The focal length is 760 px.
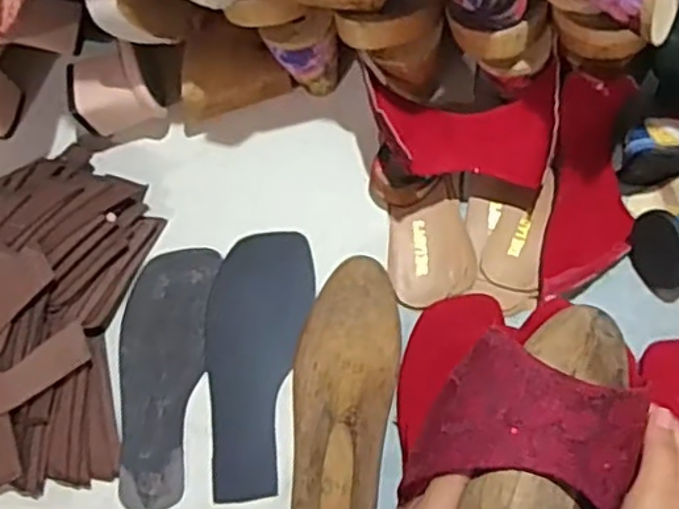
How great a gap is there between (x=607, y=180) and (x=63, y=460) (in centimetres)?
47.0

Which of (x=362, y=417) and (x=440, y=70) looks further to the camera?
(x=440, y=70)

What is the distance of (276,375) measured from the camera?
58.7 cm

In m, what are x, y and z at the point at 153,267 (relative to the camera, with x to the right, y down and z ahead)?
(-0.149, 0.012, 0.636)

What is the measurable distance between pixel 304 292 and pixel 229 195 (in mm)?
112

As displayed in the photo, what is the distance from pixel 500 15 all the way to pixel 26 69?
0.424m

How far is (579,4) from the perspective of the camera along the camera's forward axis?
49.8cm

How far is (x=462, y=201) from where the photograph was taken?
2.053ft

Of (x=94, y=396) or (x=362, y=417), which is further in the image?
(x=94, y=396)

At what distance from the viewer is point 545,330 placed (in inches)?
15.50

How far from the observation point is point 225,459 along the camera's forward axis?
1.872 ft

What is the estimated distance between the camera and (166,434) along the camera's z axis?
22.96 inches

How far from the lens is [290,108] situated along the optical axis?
67.1 cm

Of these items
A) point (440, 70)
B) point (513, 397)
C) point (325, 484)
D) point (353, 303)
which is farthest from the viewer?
point (440, 70)

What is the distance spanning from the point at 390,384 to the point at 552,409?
19.1cm

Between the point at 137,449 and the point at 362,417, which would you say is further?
the point at 137,449

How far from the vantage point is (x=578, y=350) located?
384mm

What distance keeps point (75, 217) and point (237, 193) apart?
12.7 cm

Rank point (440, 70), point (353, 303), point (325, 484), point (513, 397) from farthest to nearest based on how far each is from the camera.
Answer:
point (440, 70) > point (353, 303) > point (325, 484) > point (513, 397)

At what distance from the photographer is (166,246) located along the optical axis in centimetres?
64.7

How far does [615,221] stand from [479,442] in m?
0.291

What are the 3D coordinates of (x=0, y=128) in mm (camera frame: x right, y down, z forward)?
(-290, -108, 701)

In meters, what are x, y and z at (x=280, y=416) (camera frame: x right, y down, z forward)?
(-0.043, 0.122, 0.576)
